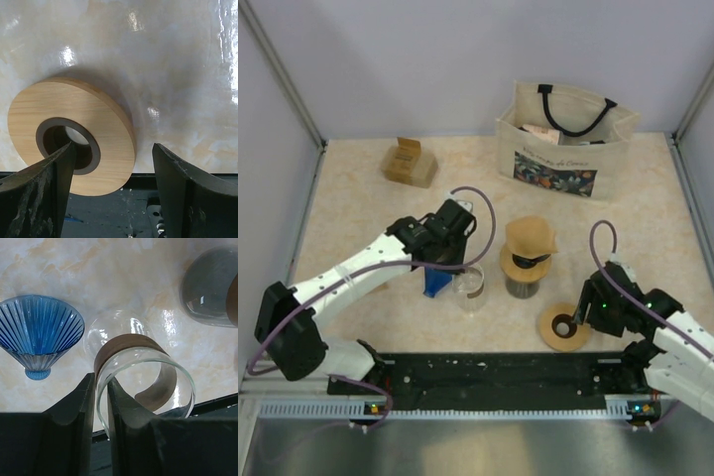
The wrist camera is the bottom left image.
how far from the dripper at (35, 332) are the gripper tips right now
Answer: Roughly 13.0 cm
